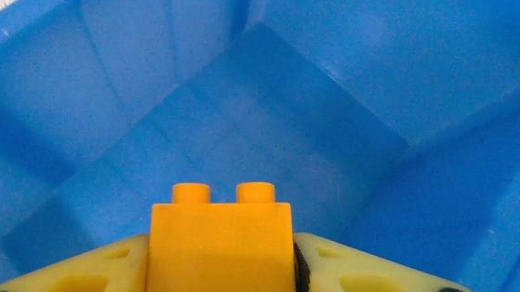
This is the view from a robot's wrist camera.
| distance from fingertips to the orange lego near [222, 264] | 2 centimetres |
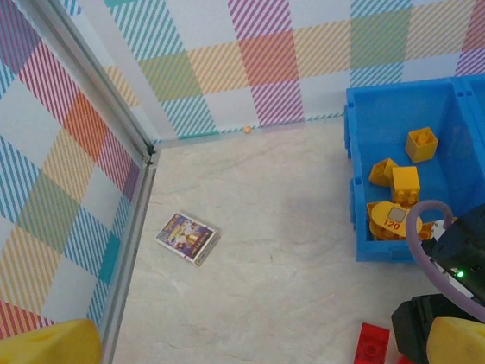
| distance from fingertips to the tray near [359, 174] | 35 centimetres |
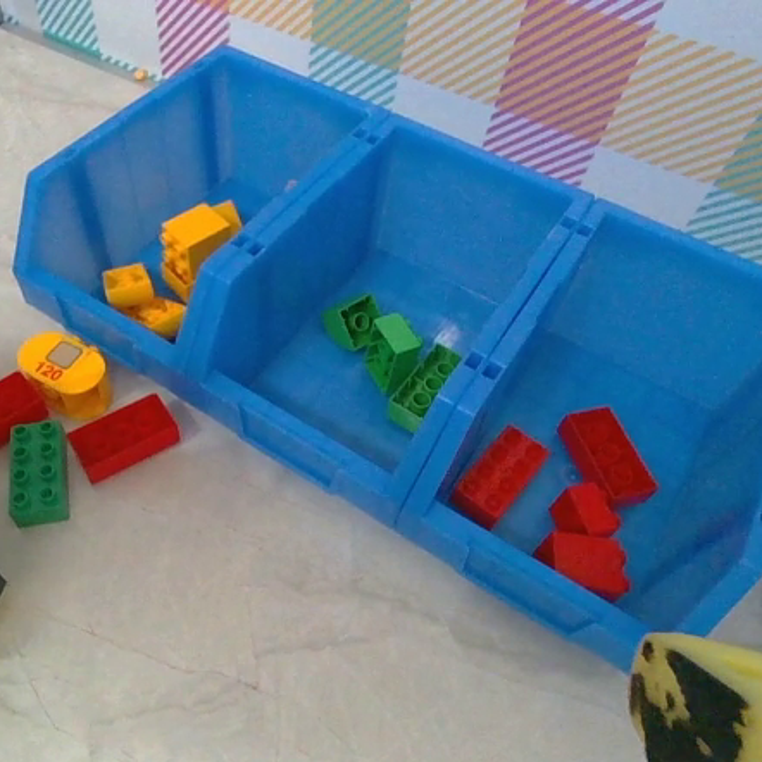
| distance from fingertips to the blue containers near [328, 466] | 30 centimetres |
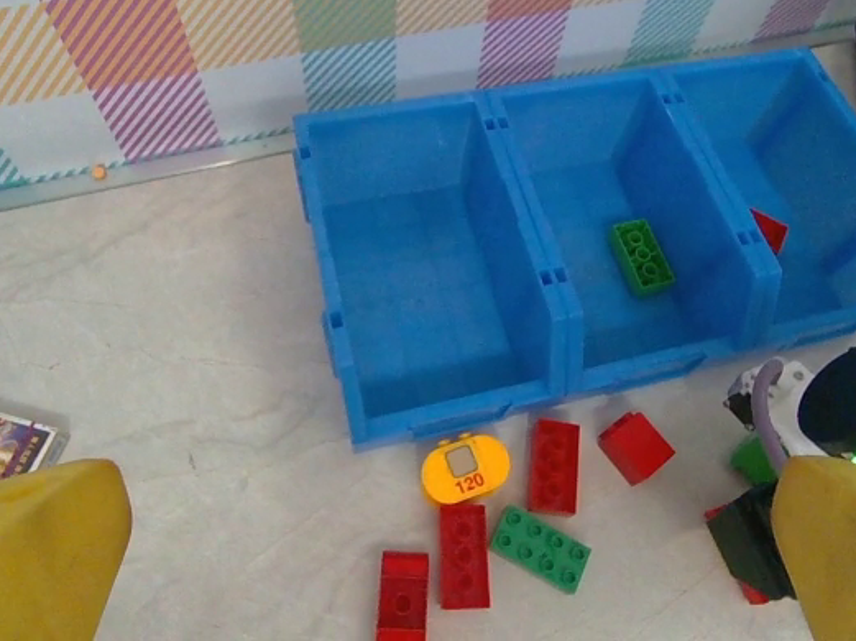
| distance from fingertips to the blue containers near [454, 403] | 36 centimetres |
